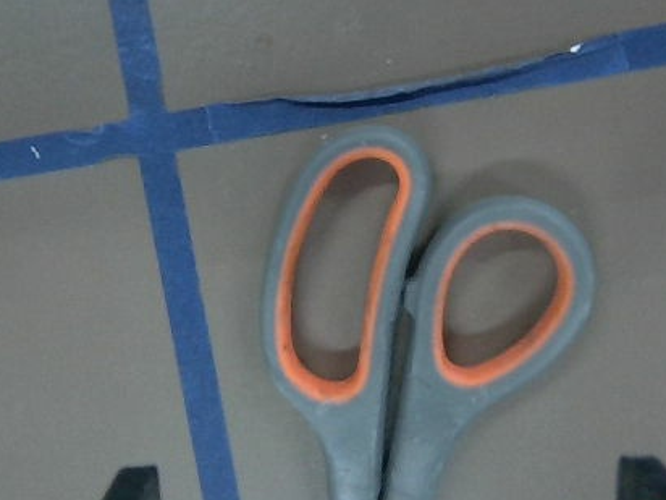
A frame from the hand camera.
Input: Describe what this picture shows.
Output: A pair of scissors with grey and orange handles lies on a grey-brown surface marked with crossing strips of blue tape, with dark gripper tips at the bottom corners.
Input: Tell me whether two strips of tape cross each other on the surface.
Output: Yes, they do.
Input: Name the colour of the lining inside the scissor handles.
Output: Orange.
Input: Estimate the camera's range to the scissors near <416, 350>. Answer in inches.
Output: 7.5
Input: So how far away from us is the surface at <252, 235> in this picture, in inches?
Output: 7.6
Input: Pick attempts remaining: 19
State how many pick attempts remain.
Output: 19 pick attempts.
